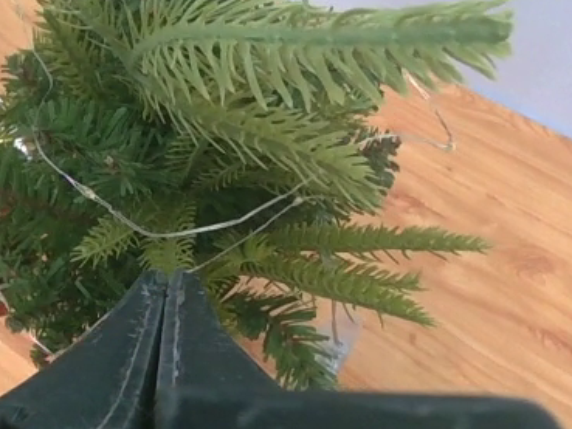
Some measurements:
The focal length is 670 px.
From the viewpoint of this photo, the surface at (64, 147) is 20 cm away.
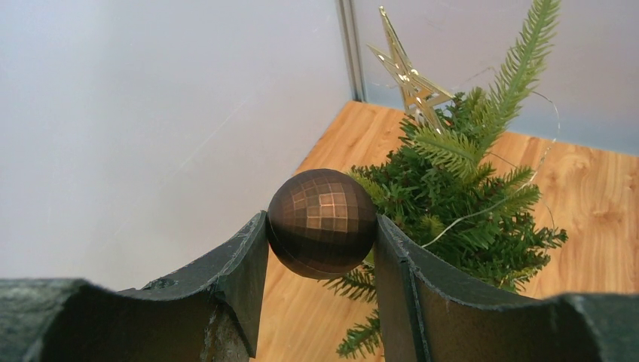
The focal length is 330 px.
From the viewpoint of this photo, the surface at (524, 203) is 23 cm away.
